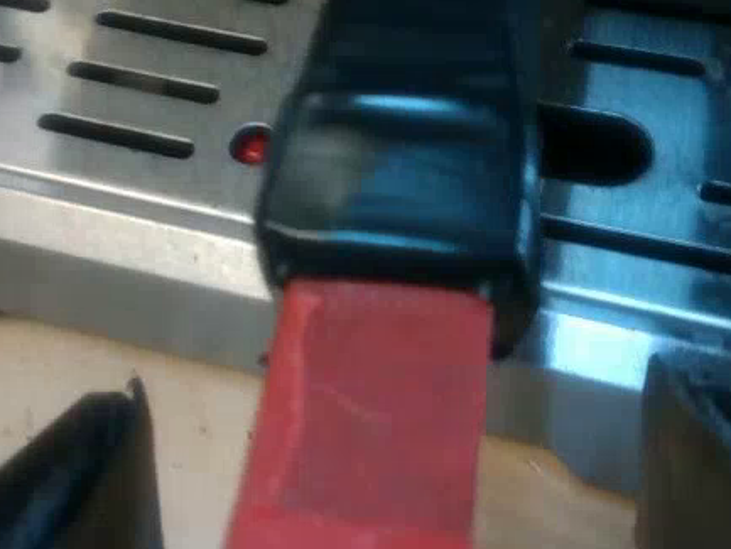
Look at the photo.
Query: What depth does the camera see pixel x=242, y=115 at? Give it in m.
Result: Roughly 0.231 m.
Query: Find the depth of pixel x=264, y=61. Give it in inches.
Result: It's roughly 9.3 in from the lens.
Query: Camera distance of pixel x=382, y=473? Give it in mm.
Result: That's 91 mm.
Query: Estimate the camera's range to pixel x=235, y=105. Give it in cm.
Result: Close to 23.2 cm.
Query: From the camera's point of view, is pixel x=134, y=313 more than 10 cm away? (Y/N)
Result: Y.
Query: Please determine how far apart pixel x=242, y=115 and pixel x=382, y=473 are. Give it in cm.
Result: approx 15.2 cm
